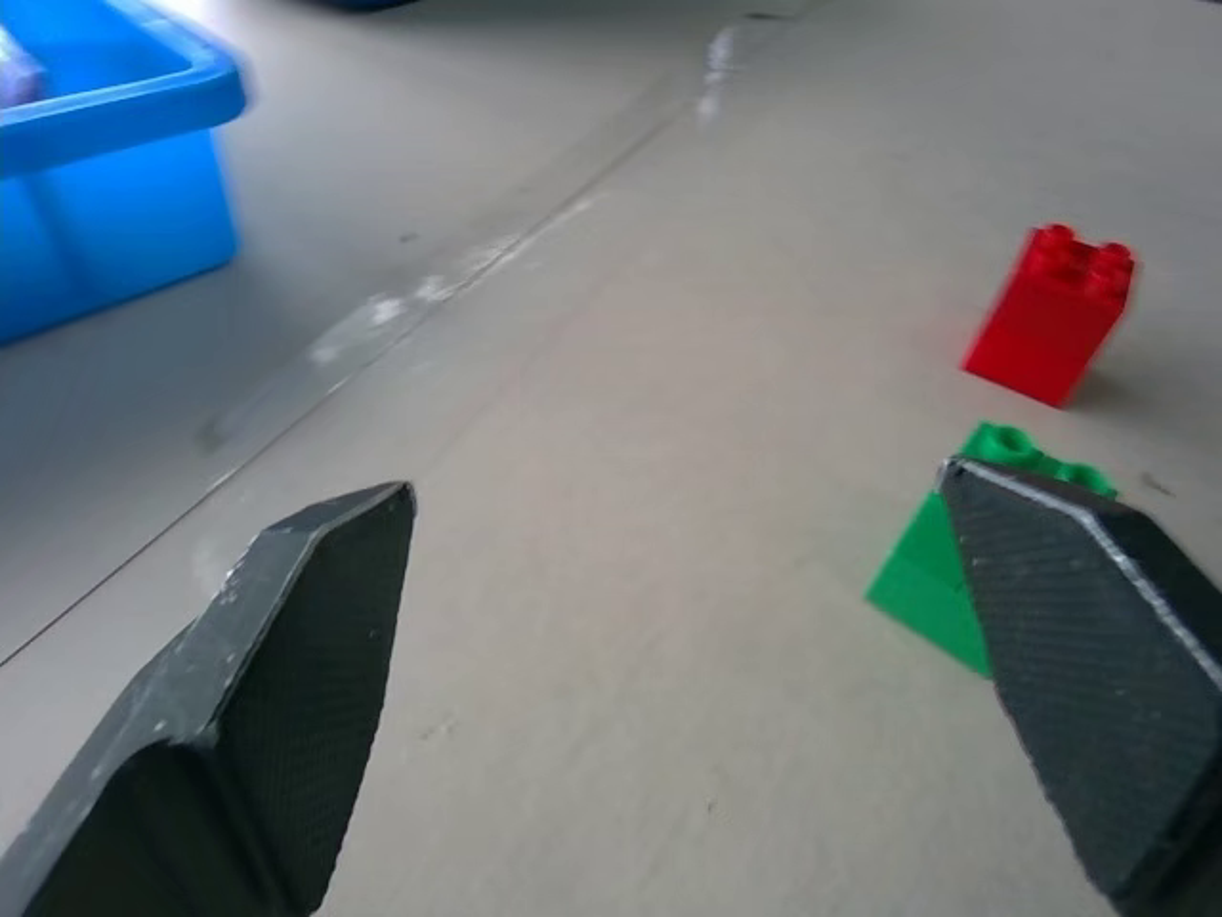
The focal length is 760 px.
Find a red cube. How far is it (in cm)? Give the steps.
Pixel: (1049, 318)
Edge pixels: (1015, 390), (1091, 245)
Apparent size = sqrt((1091 - 1015)^2 + (390 - 245)^2) = 164 px
True size: about 4.7 cm
Distance = focal length * true size / apparent size = 760 * 4.7 / 164 = 21.8 cm
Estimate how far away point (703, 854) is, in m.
0.131
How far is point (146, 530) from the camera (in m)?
0.171
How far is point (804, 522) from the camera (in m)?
0.186
